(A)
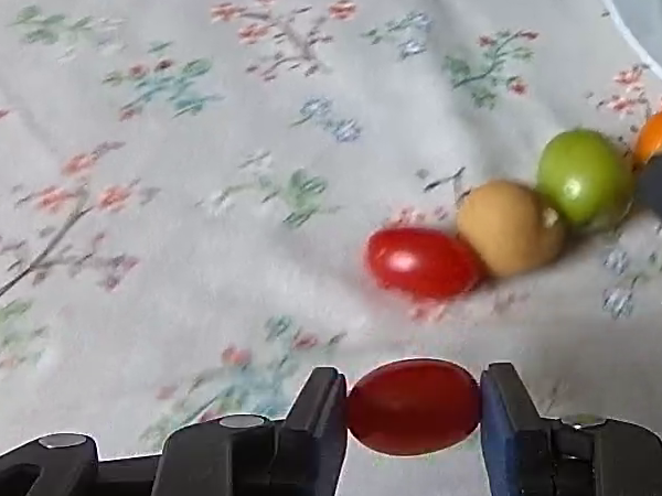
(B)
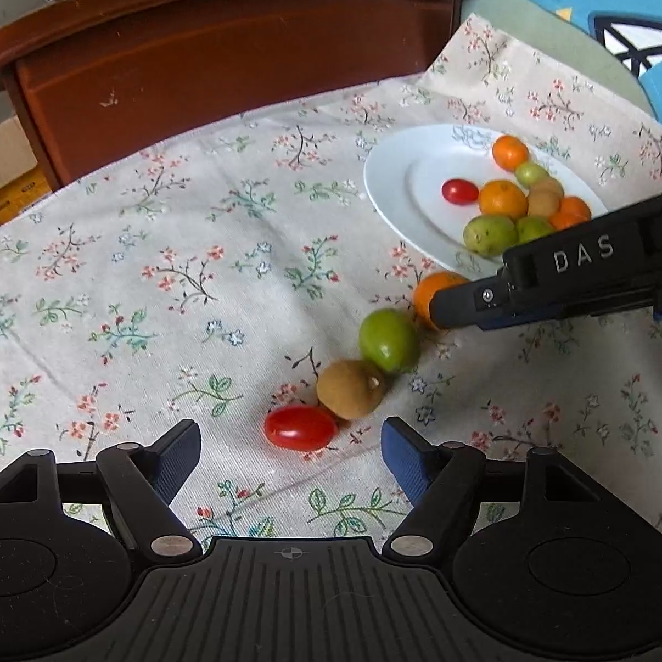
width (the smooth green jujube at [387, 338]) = 3.0 cm
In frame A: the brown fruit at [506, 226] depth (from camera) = 22.7 cm
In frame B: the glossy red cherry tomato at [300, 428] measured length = 3.3 cm
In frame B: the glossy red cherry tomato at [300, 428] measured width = 2.0 cm
